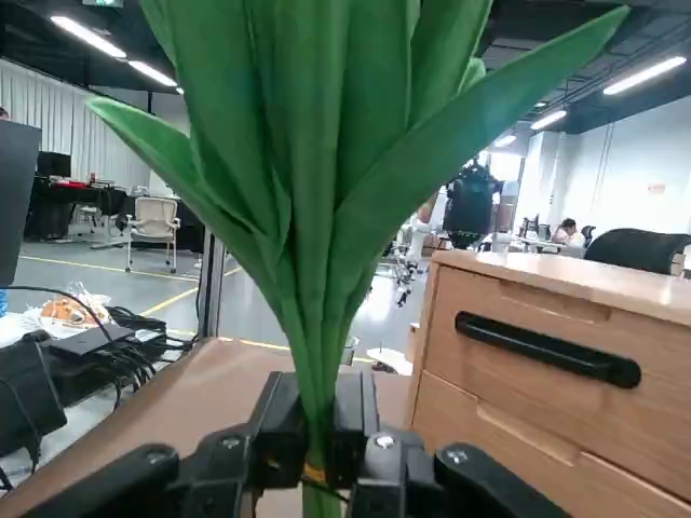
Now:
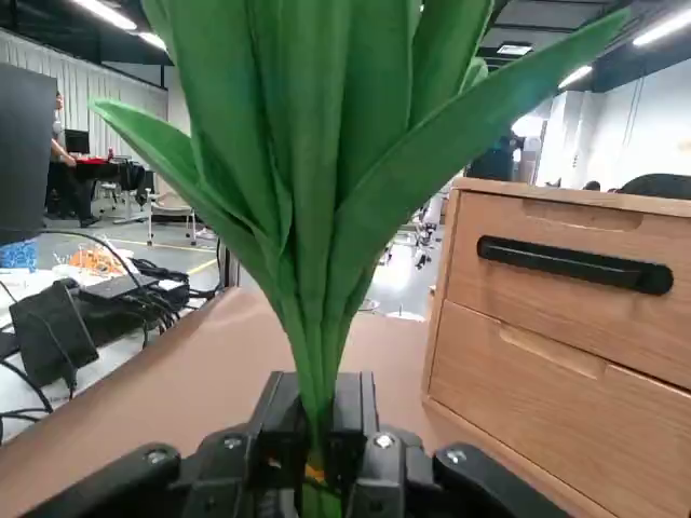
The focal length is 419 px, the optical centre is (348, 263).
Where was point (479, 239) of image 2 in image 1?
[457, 314]
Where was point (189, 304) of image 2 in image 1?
[165, 357]
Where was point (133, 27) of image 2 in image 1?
[123, 55]
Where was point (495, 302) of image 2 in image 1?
[472, 378]
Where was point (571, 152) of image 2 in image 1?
[548, 190]
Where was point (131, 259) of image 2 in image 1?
[107, 307]
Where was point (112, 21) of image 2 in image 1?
[103, 48]
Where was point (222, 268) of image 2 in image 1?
[201, 316]
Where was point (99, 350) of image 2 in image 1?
[68, 412]
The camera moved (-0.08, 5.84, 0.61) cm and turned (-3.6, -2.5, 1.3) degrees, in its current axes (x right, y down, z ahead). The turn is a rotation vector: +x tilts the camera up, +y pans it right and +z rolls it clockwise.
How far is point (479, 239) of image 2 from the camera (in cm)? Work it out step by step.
Same point in image 1: (457, 314)
Lens distortion: small
With the camera's turn undone = (457, 314) rotated by (3.6, 2.5, -1.3) degrees = (477, 285)
Parallax in y = 285 − 239 = 46 px
Pixels from centre = 285 − 263 = 22 px
Depth = (focal length × move down − pixels from centre × move ahead) ÷ parallax = (419 × 5.84 − 22 × 0.61) ÷ 46 = (2446.96 − 13.42) ÷ 46 = 2433.54 ÷ 46 = 52.9 cm
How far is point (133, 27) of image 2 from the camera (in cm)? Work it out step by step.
Same point in image 1: (123, 55)
Lens distortion: small
With the camera's turn undone = (123, 55) rotated by (3.6, 2.5, -1.3) degrees = (134, 31)
Parallax in y = 31 − 27 = 4 px, too small to triangulate
Depth ≈ 594.1 cm
